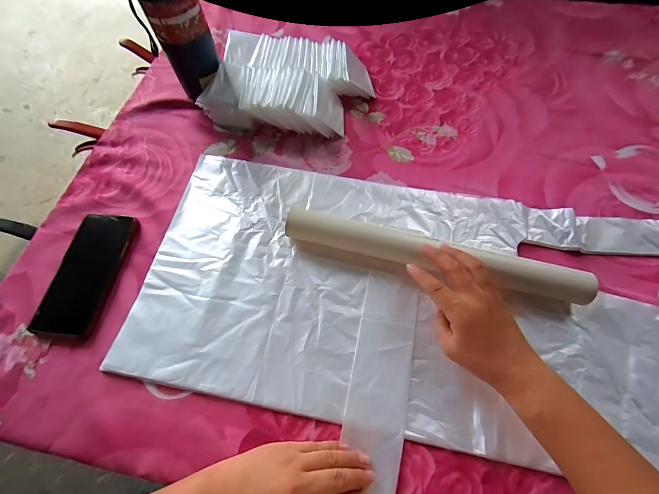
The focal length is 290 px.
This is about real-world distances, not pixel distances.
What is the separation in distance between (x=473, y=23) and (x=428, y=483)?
0.749m

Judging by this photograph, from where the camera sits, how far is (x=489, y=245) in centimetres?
38.0

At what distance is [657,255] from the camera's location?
1.204 feet

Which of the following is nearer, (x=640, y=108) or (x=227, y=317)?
(x=227, y=317)

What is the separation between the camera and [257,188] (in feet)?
1.369

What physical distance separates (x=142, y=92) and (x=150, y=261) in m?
0.330

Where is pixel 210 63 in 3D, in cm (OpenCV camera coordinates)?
(-19.1, -29.5, 46.8)

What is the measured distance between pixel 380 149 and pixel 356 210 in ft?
0.397

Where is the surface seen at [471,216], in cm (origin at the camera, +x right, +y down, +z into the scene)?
(19.3, -4.1, 39.5)

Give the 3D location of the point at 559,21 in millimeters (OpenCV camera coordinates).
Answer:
(442, -433, 560)

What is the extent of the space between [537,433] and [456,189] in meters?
0.298

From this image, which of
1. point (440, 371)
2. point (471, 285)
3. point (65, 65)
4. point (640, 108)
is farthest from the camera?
point (65, 65)

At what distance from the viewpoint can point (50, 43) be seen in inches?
53.16

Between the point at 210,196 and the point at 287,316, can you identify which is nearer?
the point at 287,316

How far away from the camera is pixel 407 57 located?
1.757 ft

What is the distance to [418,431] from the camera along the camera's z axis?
29.8 centimetres

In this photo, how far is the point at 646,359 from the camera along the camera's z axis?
0.321 m

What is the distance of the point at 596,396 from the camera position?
308mm

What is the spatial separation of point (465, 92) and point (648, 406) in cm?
48.2

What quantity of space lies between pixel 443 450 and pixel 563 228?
30.9 cm

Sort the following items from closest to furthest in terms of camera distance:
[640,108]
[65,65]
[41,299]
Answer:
[41,299], [640,108], [65,65]

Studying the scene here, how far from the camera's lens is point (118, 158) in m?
0.452

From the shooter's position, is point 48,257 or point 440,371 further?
point 48,257
